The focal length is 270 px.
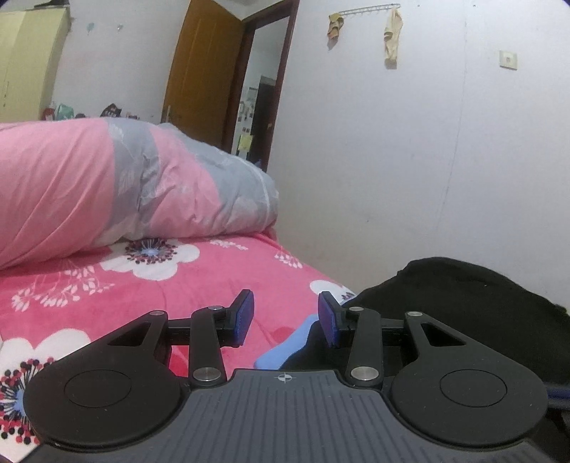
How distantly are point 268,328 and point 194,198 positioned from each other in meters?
0.377

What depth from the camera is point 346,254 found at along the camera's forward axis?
55.65 inches

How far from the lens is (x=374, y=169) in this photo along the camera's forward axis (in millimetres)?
1233

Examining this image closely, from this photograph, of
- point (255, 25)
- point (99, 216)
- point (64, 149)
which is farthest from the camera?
point (255, 25)

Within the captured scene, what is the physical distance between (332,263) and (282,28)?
1966mm

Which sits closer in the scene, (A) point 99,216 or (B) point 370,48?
(A) point 99,216

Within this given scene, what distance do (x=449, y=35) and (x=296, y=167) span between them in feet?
3.913

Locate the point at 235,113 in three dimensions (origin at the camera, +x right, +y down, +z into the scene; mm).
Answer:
(-475, -1141, 2316)

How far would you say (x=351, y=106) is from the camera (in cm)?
128.0

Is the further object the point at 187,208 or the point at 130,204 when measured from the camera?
the point at 187,208

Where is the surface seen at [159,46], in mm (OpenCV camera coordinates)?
(-1067, -1585, 1644)

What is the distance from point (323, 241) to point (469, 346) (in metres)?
1.474

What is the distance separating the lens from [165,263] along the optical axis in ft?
1.704

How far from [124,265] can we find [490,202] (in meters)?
1.210

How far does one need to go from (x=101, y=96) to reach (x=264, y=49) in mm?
1483

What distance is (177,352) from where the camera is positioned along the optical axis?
1.016 feet

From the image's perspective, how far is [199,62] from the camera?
1.727m

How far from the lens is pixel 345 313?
0.106 metres

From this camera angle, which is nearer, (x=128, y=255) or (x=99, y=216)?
(x=99, y=216)

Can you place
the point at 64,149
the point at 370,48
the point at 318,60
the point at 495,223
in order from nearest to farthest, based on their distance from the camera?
the point at 64,149, the point at 495,223, the point at 370,48, the point at 318,60

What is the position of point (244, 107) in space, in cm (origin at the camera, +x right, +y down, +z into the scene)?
(-40.4, -125.5, 240.1)

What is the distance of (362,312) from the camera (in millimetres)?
100

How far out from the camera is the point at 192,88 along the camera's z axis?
70.19 inches
